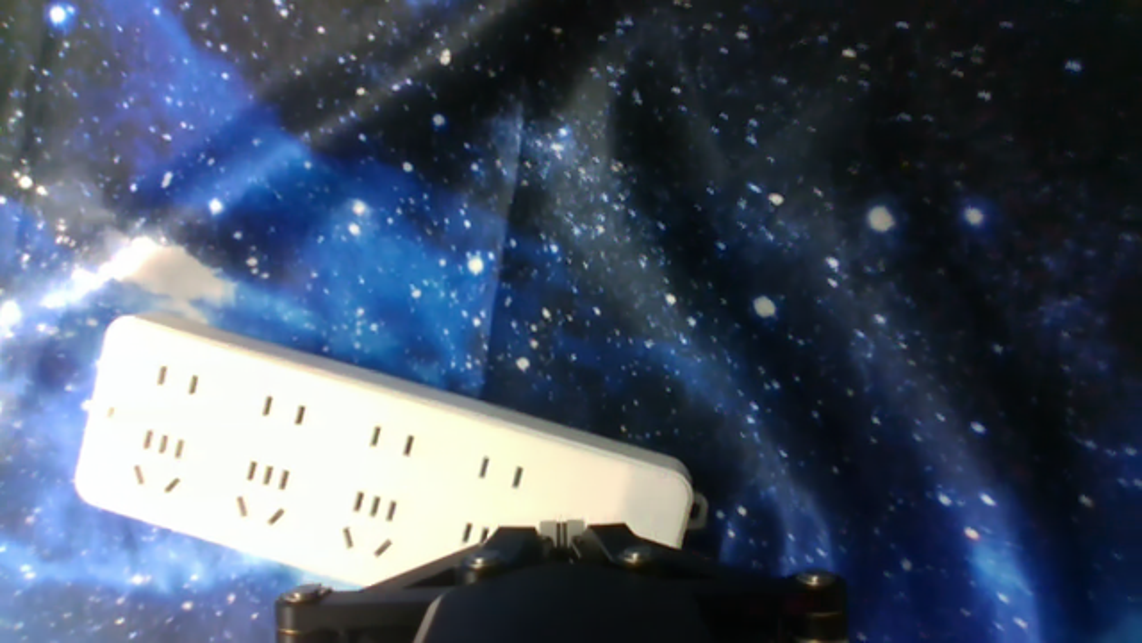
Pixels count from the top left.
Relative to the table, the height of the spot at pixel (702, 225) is 0 mm.
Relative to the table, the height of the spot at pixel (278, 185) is 0 mm.
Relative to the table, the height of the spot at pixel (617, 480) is 25 mm.
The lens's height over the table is 312 mm.
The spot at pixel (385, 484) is 26 mm above the table.
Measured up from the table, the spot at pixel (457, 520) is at 26 mm.
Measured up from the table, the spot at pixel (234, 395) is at 25 mm.
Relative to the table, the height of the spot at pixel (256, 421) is 25 mm.
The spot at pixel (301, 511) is 25 mm above the table.
